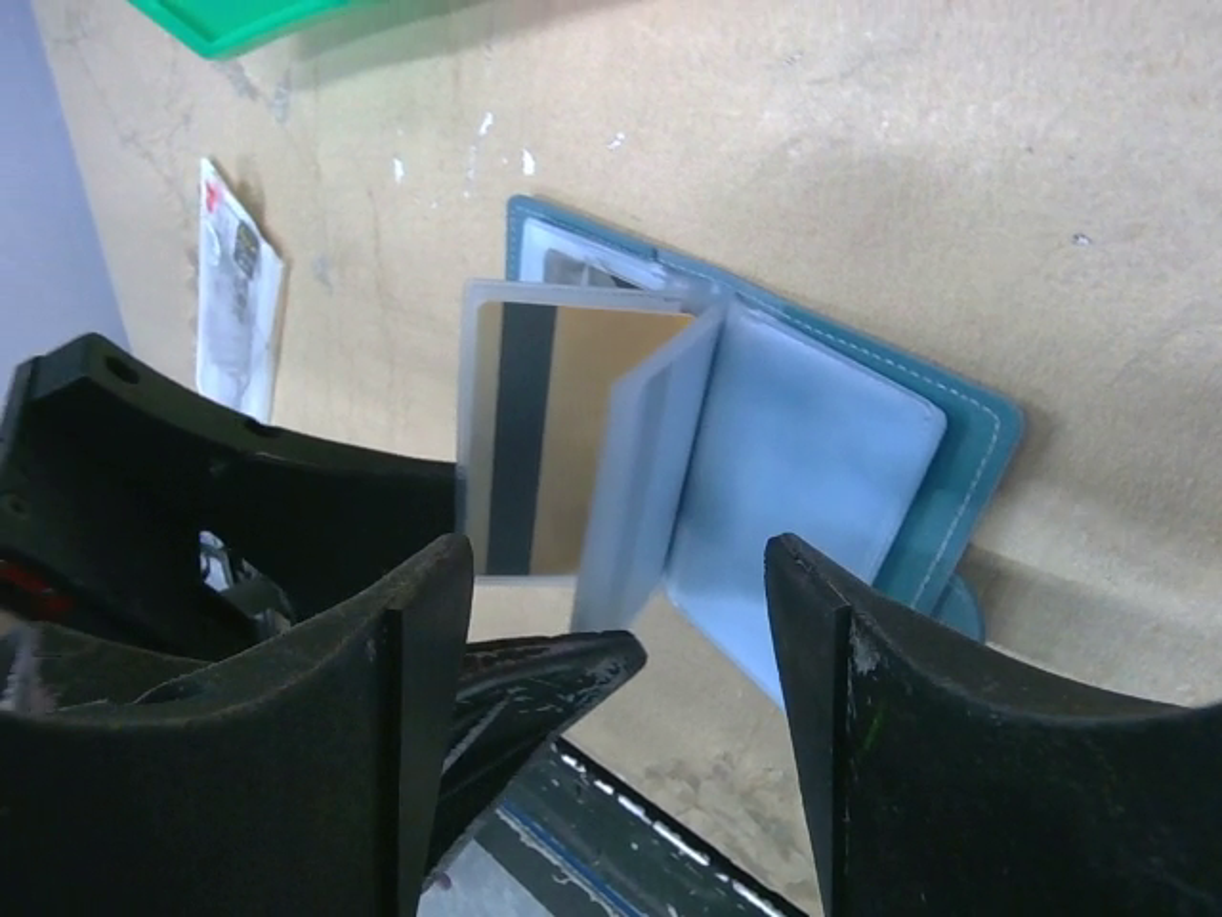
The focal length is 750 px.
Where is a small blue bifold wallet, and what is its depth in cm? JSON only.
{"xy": [663, 415], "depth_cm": 17.8}
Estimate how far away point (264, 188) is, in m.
0.34
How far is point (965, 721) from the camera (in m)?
0.06
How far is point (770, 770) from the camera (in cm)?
24.1
